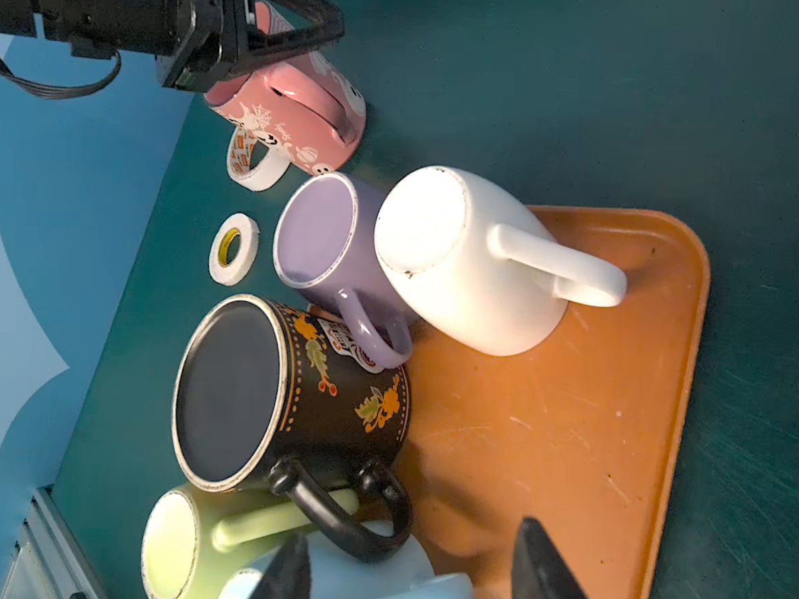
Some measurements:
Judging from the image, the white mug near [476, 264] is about 115 millimeters long.
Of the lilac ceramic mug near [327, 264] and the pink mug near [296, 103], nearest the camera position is the lilac ceramic mug.
